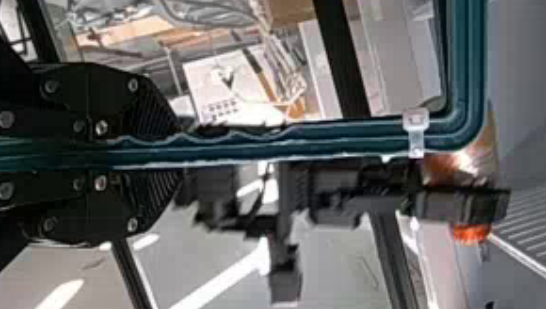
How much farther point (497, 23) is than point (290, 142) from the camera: 41 centimeters.
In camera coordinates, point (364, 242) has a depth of 136 centimeters.
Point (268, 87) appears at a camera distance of 129 centimeters.
